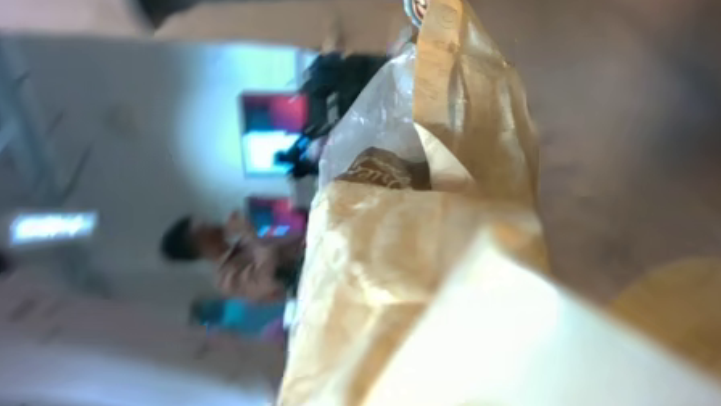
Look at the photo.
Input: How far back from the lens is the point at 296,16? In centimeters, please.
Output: 74.3 cm.
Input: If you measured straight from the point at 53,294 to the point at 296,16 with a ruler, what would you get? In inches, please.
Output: Roughly 20.6 in in a straight line.
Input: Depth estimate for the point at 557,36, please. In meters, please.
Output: 0.291 m.
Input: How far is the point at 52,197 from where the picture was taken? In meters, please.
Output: The point at 52,197 sits about 4.220 m away.
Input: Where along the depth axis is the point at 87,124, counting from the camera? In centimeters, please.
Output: The depth is 385.2 cm.
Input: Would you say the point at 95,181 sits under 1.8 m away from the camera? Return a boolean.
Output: False
